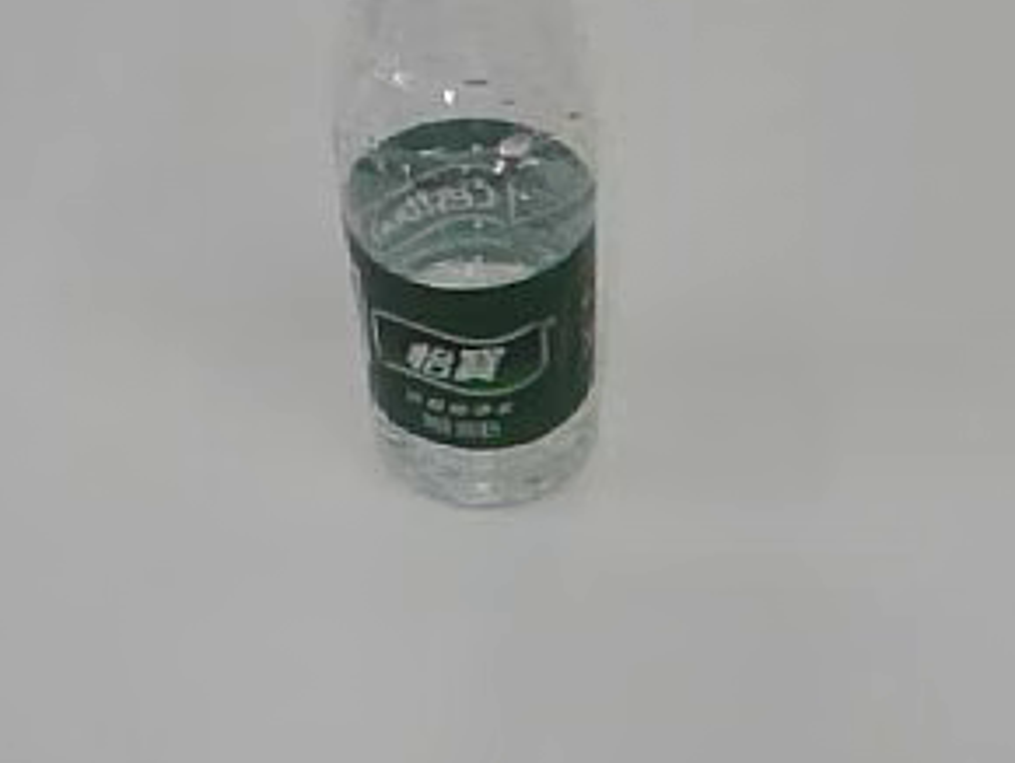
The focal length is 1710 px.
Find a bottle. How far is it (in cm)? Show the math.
Position in the image: (467, 117)
Endpoints: (341, 167), (593, 164)
Size in the image = √((593 - 341)² + (167 - 164)²) = 252 px
Real size ≈ 5.7 cm
Distance = focal length × real size / size in the image = 1710 × 5.7 / 252 = 38.7 cm
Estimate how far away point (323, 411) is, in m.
0.47
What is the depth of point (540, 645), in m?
0.42
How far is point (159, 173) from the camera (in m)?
0.52
